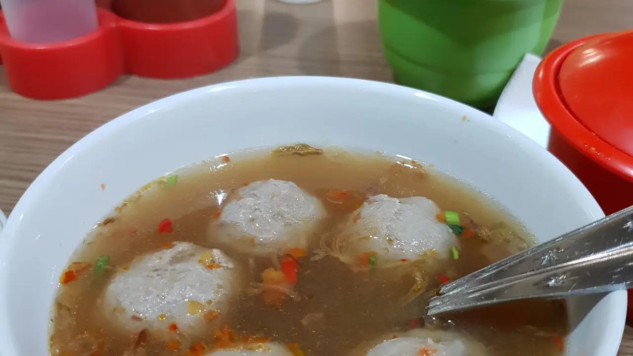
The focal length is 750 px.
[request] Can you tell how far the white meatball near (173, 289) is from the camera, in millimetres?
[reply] 203 millimetres
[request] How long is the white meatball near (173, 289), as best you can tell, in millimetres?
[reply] 38 millimetres
